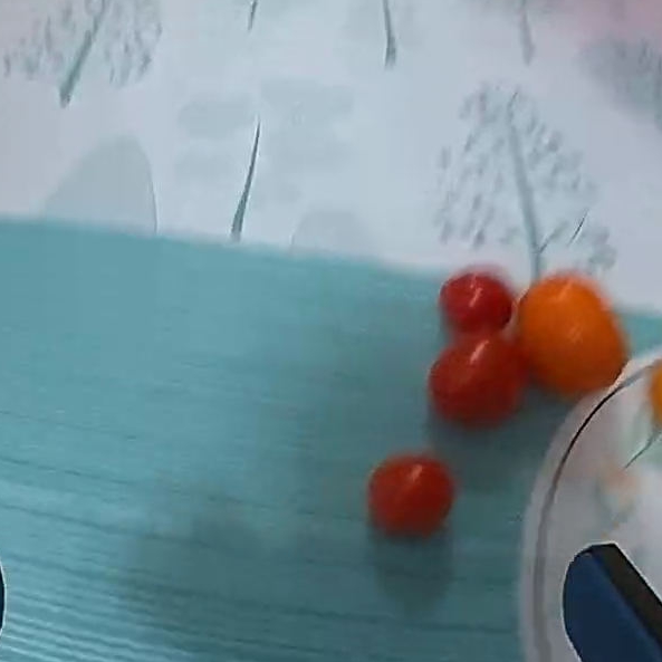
<question>Could you estimate how far the tomato is from the camera? Answer in inches.</question>
<answer>Approximately 8.1 inches.</answer>
<question>Give me the width of the tomato, please. Answer in inches.</question>
<answer>Approximately 1.1 inches.</answer>
